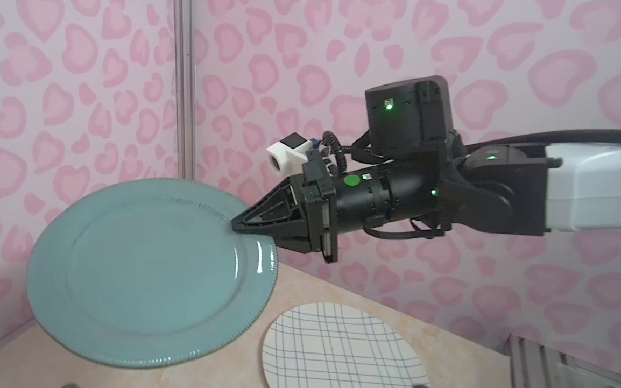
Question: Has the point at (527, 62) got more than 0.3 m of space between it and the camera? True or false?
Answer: True

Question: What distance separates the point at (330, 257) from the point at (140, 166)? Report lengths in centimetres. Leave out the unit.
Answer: 53.3

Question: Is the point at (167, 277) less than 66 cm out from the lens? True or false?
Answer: True

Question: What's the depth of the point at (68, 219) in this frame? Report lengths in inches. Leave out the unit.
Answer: 12.2

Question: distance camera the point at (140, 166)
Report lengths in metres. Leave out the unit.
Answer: 0.729

